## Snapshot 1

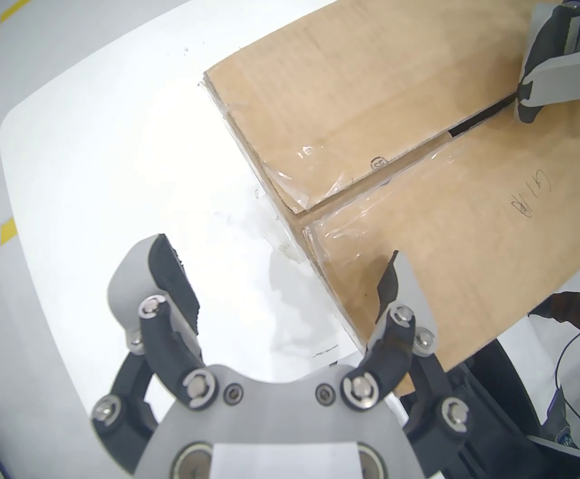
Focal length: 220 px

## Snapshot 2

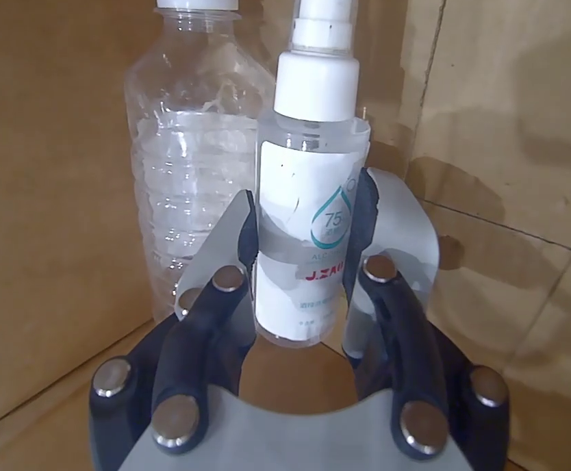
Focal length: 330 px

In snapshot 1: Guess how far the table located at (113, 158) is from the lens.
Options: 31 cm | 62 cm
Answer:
31 cm
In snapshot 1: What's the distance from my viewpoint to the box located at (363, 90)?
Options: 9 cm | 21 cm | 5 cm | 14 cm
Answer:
14 cm
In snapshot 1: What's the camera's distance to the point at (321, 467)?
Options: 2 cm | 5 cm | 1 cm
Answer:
5 cm
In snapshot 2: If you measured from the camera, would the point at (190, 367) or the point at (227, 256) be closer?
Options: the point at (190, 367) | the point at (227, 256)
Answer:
the point at (190, 367)
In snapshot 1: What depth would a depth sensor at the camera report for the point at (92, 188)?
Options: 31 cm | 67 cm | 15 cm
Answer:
31 cm
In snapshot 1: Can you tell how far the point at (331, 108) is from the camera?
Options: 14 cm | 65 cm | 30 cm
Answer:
14 cm
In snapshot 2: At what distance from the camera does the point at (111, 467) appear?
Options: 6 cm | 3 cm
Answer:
6 cm
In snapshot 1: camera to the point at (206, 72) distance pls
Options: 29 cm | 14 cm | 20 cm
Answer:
14 cm
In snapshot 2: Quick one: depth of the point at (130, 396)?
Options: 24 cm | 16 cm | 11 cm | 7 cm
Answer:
7 cm
